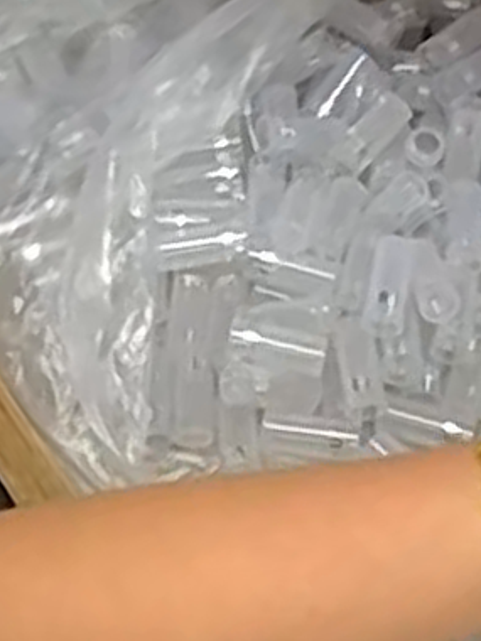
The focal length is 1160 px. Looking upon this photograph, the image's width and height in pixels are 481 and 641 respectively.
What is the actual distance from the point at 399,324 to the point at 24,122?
0.680 ft

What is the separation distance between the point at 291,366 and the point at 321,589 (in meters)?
0.168

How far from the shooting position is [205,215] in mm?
521

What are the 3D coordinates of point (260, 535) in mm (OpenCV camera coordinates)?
(6, 59, 329)

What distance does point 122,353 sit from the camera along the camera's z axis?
480mm

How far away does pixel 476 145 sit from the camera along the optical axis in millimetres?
519

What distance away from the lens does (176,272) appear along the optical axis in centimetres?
51.3

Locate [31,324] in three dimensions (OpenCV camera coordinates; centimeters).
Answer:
(-8.8, 0.1, 50.3)

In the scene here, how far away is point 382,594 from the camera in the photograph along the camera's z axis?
0.330 metres

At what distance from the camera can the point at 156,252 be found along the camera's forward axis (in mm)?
506

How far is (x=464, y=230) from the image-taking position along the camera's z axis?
0.510 metres

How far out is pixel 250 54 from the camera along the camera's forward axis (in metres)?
0.511

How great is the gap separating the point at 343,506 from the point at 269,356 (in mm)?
155

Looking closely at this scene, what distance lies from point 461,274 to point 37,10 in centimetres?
22.1

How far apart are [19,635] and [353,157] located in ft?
0.906

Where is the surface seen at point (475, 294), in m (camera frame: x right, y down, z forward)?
(0.103, -0.011, 0.504)

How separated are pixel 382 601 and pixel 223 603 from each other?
45 millimetres

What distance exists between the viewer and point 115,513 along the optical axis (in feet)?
1.086
